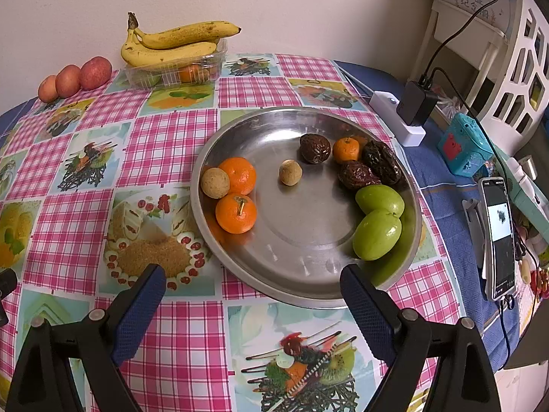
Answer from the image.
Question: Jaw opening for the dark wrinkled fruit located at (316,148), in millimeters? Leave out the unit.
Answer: 35

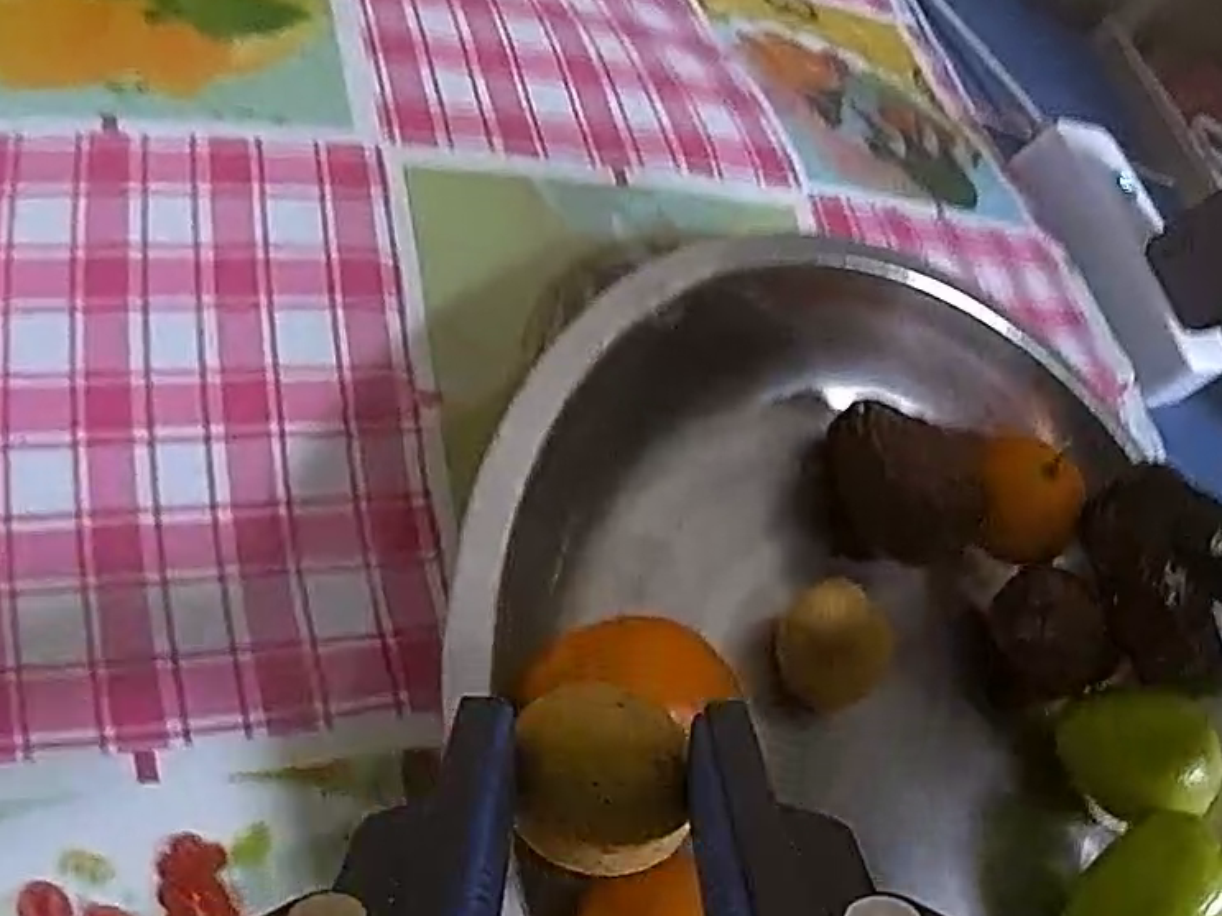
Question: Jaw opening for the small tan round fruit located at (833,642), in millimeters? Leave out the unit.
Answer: 25

